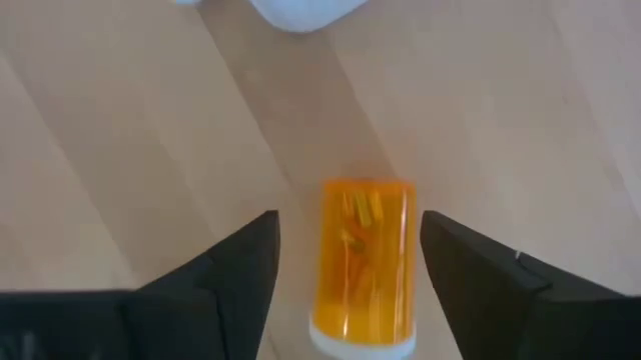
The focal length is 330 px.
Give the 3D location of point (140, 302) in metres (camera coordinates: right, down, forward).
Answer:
(-0.021, 0.014, 0.037)

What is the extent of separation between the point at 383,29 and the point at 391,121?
0.038 metres

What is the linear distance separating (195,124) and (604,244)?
19.2cm

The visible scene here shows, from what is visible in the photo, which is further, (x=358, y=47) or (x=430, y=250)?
(x=358, y=47)

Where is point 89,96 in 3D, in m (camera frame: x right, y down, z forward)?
(-0.103, -0.037, 0.143)

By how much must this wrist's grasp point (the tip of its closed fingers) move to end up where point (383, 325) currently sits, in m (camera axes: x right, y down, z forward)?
(0.012, 0.035, 0.008)

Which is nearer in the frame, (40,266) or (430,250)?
(430,250)

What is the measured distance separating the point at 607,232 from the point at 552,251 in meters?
0.025

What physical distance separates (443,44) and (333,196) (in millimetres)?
79

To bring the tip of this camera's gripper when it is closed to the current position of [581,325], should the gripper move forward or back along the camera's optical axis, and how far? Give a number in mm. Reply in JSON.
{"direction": "back", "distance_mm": 59}

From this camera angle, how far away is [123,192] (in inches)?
5.86

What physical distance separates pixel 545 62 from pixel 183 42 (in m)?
0.154

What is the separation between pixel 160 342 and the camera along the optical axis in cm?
4.1

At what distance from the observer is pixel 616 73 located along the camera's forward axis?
134mm

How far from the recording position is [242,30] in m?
0.137

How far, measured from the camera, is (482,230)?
0.479 ft

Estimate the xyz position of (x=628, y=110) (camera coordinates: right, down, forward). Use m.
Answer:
(0.131, -0.029, 0.136)

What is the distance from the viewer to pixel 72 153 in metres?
0.147

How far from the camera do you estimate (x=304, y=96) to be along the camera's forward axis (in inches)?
5.51

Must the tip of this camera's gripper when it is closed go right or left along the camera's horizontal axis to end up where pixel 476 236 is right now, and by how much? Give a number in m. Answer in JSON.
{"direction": "right", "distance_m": 0.032}

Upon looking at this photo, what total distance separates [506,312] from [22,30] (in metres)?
0.205

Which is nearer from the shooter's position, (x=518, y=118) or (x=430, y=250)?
(x=430, y=250)

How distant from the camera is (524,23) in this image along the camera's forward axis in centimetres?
13.3

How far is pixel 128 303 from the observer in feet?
0.116

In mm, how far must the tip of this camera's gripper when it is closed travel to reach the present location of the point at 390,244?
20
